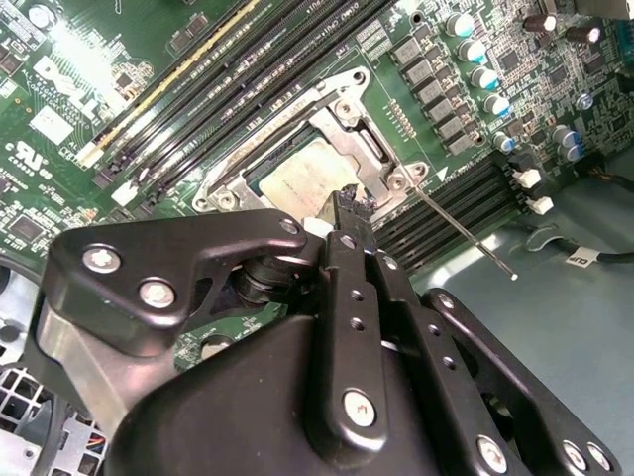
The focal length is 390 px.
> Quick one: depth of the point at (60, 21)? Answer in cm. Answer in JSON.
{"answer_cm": 14.6}
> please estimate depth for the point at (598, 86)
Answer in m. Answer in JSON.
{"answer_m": 0.185}
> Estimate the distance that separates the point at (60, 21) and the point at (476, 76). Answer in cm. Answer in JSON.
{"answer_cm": 16.9}
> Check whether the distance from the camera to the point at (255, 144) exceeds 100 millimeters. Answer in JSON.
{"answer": true}
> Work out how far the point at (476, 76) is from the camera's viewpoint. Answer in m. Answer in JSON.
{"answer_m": 0.171}
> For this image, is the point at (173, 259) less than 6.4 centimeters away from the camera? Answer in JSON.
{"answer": false}
